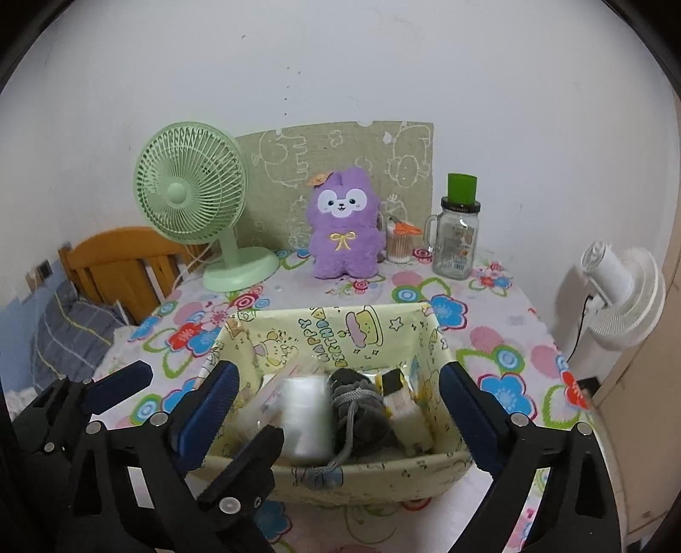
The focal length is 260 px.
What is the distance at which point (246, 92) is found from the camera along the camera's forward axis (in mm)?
424

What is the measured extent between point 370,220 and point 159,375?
0.436m

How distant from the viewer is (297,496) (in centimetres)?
14.0

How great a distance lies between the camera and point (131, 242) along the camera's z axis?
24.50 inches

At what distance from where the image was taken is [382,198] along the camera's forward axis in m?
0.535

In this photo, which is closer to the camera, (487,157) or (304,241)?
(487,157)

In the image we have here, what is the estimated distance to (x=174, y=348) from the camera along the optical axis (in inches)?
13.67

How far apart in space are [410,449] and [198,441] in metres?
0.158

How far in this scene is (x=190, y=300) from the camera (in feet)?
1.518

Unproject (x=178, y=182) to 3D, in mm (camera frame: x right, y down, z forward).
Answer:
(-244, -166, 320)

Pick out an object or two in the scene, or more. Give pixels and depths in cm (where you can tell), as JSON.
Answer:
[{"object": "blurred clear packet", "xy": [261, 408]}, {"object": "flowered table", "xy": [490, 340], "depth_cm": 31.4}]

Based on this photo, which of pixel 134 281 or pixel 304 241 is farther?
pixel 134 281

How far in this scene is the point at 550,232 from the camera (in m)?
0.498

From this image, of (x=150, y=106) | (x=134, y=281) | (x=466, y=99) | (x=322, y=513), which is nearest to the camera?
(x=322, y=513)

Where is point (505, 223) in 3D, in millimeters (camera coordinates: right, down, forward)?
(394, -161, 514)

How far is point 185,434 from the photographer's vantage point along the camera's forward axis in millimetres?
63

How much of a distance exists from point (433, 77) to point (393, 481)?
0.619 meters

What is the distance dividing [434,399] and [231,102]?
25.55 inches
